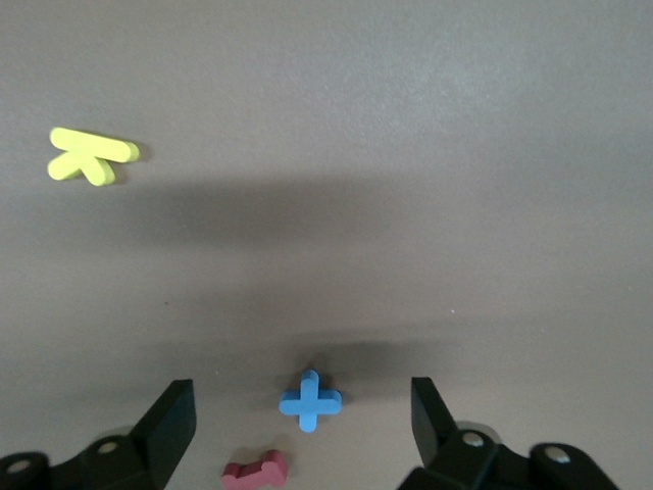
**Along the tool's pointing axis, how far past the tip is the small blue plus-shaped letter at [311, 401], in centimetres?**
2.3 cm.

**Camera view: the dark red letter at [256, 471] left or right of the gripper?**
Left.

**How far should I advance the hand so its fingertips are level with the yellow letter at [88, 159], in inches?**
0.5 in.

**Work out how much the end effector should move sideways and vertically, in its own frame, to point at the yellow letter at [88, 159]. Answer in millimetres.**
90 mm left and 95 mm up.

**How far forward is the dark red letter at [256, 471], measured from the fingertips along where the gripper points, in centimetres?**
3.0 cm.

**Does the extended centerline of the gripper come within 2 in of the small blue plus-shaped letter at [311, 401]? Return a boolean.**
True

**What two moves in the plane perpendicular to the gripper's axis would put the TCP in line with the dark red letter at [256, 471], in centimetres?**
2.6 cm left and 5.9 cm down.

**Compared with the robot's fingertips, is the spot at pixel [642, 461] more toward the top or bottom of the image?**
Bottom.

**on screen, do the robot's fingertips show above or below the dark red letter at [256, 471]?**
Above.

